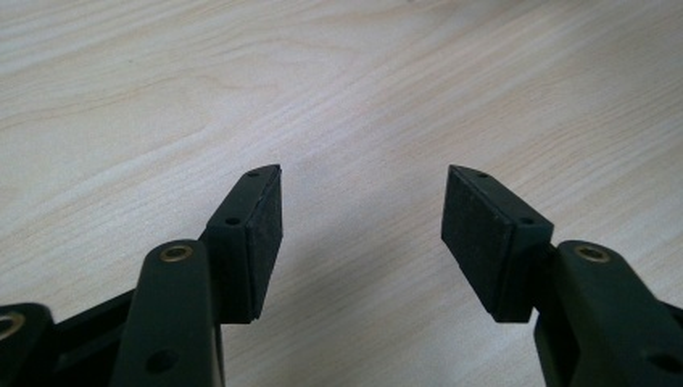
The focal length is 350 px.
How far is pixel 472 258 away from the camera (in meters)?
0.090

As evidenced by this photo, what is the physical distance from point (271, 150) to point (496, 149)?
0.093m

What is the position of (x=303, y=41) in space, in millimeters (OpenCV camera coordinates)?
(-16, -68, 156)

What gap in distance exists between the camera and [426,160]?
141mm

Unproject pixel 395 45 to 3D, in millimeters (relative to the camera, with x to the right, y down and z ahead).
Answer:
(25, -67, 158)

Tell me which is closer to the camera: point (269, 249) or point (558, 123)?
point (269, 249)

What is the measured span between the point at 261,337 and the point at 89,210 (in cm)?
7.9

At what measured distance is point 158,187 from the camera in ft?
0.433

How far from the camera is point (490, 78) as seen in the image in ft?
0.510

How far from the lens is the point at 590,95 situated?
155 millimetres

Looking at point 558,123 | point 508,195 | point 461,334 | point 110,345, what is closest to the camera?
point 110,345

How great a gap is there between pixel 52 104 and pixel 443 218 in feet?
0.524

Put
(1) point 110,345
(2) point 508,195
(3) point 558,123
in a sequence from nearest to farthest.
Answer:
(1) point 110,345, (2) point 508,195, (3) point 558,123

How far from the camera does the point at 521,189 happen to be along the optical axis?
139 mm

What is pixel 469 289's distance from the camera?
0.412 feet

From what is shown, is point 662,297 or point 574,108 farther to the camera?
point 574,108

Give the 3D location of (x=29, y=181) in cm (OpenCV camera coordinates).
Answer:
(-11.7, -0.4, 13.1)

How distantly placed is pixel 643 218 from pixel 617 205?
1.1cm

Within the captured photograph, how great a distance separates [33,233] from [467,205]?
0.148 m

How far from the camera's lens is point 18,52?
5.83 inches

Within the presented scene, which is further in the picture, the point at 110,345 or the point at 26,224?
the point at 26,224

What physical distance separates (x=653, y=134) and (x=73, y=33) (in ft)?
0.843

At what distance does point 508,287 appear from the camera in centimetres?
7.8
